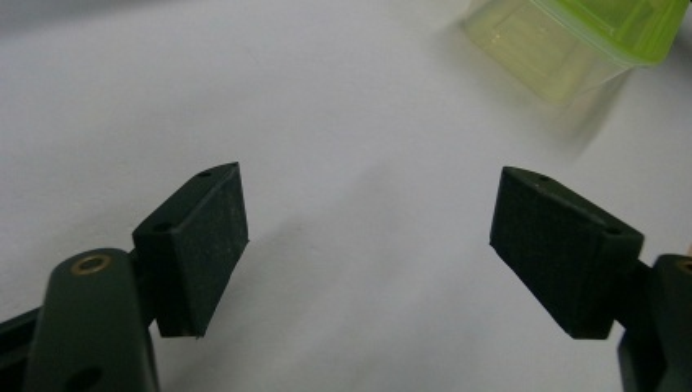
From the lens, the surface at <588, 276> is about 7.3 centimetres away.
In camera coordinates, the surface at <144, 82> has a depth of 14.6 centimetres.
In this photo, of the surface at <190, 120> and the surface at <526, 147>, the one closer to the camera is the surface at <190, 120>.
